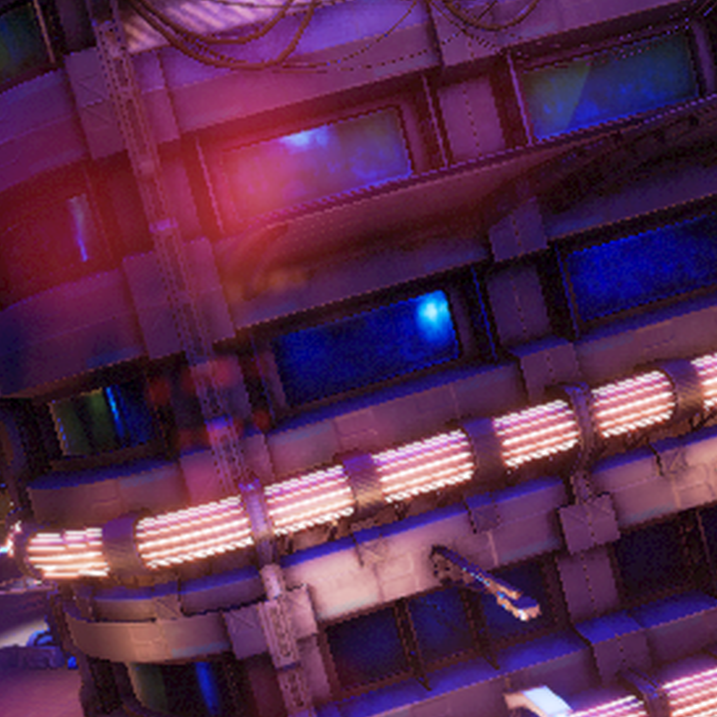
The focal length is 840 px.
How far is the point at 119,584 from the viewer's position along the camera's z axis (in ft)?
41.1

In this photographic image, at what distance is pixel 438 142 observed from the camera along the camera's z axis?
13.5m

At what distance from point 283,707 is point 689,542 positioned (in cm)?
726

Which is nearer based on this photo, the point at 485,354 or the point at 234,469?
the point at 234,469

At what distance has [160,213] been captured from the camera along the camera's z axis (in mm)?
12141

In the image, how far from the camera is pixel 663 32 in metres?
14.9

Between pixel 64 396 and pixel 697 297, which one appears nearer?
pixel 64 396

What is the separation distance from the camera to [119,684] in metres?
14.9

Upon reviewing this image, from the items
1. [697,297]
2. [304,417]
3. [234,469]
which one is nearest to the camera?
[234,469]

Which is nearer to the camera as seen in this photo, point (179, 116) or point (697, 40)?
point (179, 116)

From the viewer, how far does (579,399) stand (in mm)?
12928

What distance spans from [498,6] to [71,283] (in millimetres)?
7703

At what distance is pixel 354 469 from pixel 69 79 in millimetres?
6922

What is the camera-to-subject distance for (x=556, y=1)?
13811 mm

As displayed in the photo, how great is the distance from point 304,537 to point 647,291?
7.04 m

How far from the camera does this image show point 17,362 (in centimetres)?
1286

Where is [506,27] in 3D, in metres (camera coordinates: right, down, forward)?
(2.00, -4.76, 13.01)

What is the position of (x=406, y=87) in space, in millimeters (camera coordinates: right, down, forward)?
(621, -4175, 13623)

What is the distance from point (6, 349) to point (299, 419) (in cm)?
494

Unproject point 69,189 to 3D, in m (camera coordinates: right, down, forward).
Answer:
(-4.51, -2.60, 12.52)

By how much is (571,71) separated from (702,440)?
6292 millimetres

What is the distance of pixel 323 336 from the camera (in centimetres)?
1357

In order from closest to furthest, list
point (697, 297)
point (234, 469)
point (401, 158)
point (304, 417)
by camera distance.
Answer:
point (234, 469) < point (304, 417) < point (401, 158) < point (697, 297)
